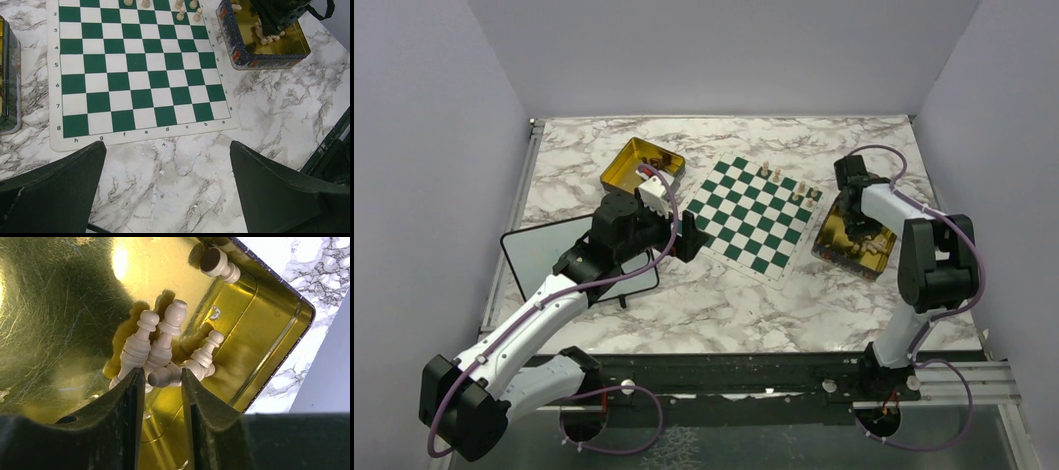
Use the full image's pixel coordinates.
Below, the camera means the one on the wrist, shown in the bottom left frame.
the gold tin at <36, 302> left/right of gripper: left
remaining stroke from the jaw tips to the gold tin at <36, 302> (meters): 0.009
